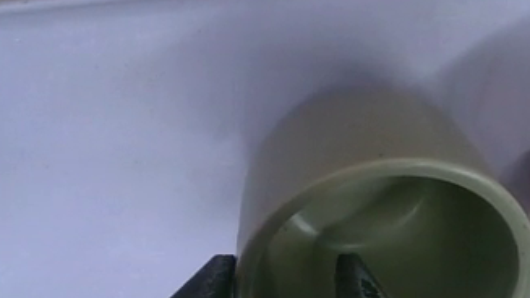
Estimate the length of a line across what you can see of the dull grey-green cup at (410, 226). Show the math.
Real span ≈ 5.8 cm
Edges: (238, 259), (518, 206)
Span in pixels = √((518 - 238)² + (259 - 206)²) = 285 px
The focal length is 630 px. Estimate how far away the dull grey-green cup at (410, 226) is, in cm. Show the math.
Distance from the camera = focal length · real span / span in pixels = 630 · 5.8 / 285 = 12.8 cm
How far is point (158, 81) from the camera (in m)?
0.164
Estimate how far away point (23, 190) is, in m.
0.176
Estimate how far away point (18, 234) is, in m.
0.183
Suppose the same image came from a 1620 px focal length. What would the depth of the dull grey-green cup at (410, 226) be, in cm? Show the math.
Distance from the camera = focal length · real span / span in pixels = 1620 · 5.8 / 285 = 33.0 cm
